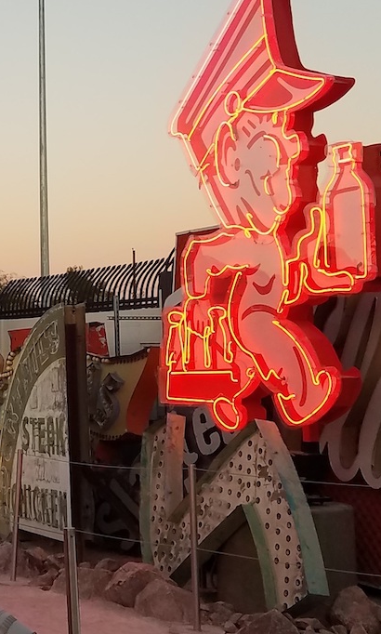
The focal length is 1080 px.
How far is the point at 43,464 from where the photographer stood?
41.5ft

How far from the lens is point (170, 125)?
37.4 ft

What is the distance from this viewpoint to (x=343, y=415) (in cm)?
969

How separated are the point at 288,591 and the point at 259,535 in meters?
0.61

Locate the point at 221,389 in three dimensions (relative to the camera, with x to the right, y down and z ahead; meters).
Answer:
(0.30, 0.69, 10.35)

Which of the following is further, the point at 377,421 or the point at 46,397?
the point at 46,397

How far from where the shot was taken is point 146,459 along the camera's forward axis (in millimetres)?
11296

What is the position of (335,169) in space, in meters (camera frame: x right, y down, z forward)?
(1.22, -1.23, 9.02)

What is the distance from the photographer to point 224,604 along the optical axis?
380 inches

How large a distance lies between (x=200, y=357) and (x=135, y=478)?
8.68 ft

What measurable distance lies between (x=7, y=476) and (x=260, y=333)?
5.08 metres

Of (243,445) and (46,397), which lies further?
(46,397)

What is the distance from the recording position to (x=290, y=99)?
9520 millimetres

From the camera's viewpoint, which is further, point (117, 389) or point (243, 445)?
point (117, 389)

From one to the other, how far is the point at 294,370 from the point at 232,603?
2236mm

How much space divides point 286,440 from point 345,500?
819mm

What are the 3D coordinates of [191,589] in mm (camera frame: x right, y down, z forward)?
(12, 2431, 9641)

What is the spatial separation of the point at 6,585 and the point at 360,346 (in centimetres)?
442

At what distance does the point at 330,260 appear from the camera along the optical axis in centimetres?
901

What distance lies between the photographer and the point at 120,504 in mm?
12655

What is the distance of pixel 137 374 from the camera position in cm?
1274
